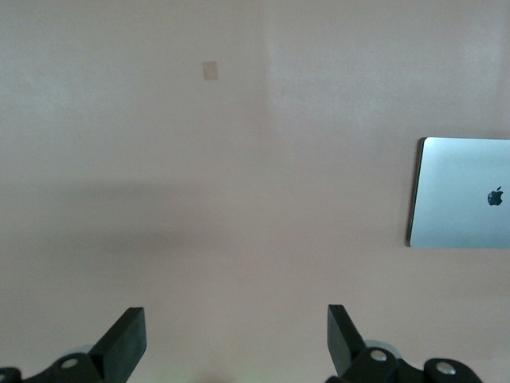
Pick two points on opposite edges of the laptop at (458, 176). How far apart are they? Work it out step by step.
True span ~ 21.1 cm
Edge pixels: (458, 138), (458, 247)
Apparent span = 247 - 138 = 109 px
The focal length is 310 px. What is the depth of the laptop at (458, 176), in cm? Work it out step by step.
Distance = focal length * true span / apparent span = 310 * 21.1 / 109 = 60.0 cm
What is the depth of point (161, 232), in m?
0.565
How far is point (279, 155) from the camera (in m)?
0.547
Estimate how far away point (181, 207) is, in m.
0.557
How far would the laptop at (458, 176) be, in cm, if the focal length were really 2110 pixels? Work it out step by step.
Distance = focal length * true span / apparent span = 2110 * 21.1 / 109 = 408.4 cm
